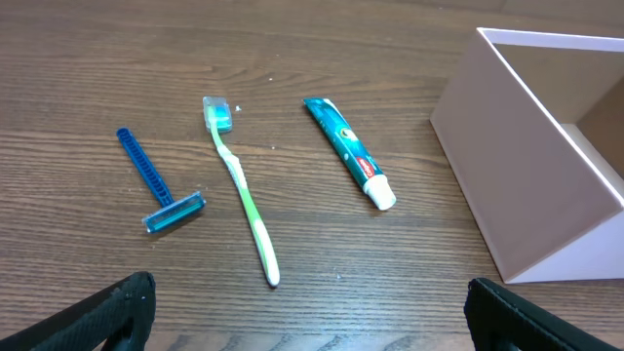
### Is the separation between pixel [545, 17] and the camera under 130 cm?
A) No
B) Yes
B)

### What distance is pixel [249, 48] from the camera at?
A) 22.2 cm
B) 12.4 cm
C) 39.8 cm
C)

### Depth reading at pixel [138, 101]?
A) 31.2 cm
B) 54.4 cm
A)

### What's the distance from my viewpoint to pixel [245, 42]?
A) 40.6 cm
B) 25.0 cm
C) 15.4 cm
A)

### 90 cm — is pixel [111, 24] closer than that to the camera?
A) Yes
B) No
A)

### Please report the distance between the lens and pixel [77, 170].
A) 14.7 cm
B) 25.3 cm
B)

